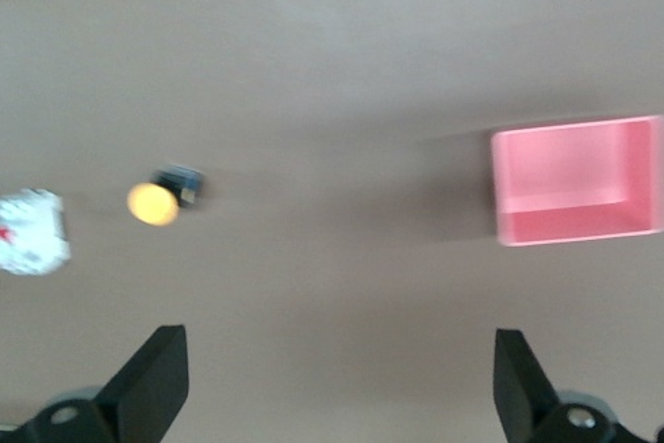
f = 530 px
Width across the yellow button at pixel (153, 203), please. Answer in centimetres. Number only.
5.0
